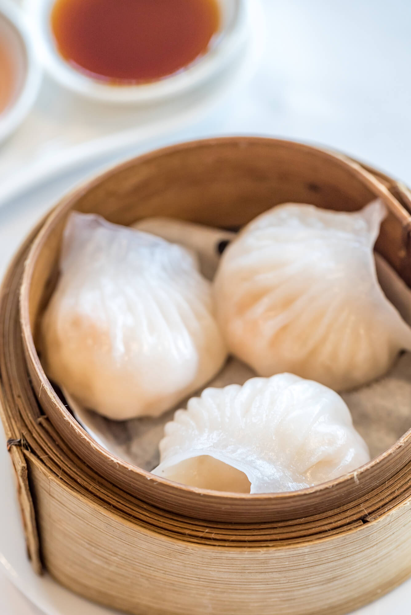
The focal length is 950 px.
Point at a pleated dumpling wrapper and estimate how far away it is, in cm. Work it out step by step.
Pixel: (262, 438)
Edge pixels: (160, 446), (356, 431)
Span in pixels = √((356 − 160)² + (446 − 431)²) = 197 px
Physical span ≈ 5.3 cm
Distance = focal length × physical span / span in pixels = 950 × 5.3 / 197 = 25.6 cm
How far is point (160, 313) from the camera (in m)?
0.300
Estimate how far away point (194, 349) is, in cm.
29.7
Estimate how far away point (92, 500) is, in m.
0.241
